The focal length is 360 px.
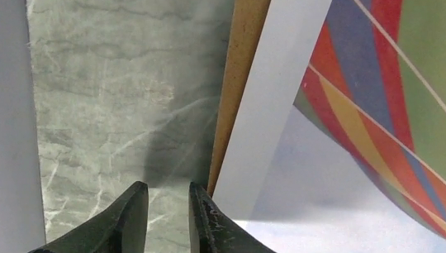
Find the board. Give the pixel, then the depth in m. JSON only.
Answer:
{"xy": [249, 29], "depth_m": 0.114}

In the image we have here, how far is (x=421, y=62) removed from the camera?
0.11 m

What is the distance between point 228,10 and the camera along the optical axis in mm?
116

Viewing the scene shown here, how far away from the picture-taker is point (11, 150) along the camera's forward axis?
0.503ft

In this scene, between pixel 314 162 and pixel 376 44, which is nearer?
pixel 376 44

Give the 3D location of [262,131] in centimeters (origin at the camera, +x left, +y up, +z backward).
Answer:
(-1.4, -0.2, -12.9)

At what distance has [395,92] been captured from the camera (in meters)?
0.12

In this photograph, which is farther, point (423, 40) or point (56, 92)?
point (56, 92)

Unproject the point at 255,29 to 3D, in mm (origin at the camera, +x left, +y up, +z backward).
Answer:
(-10, 30, -114)

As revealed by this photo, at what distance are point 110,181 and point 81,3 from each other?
76 mm

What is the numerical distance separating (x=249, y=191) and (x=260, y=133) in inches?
1.05

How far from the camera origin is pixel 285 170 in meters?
0.14

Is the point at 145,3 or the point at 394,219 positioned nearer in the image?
the point at 145,3

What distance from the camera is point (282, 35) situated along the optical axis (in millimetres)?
114

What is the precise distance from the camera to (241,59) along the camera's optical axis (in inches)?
4.68

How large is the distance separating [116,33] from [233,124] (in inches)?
2.06

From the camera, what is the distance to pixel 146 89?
0.13 m

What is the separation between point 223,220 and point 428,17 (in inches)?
3.16
